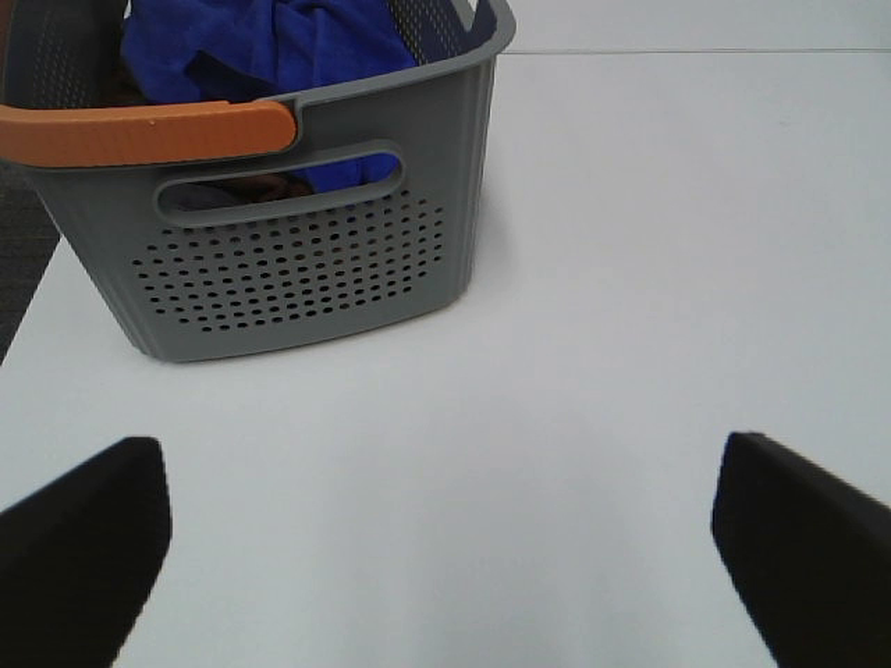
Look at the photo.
the grey perforated basket seen at (x=304, y=270) offset from gripper (L/R) (metres): 0.075 to the left
hand move to the orange handle seen at (x=202, y=131) (metres): 0.100 to the left, 0.037 up and 0.202 forward
the grey perforated basket seen at (x=304, y=270) axial distance ahead of gripper (metres): 0.273
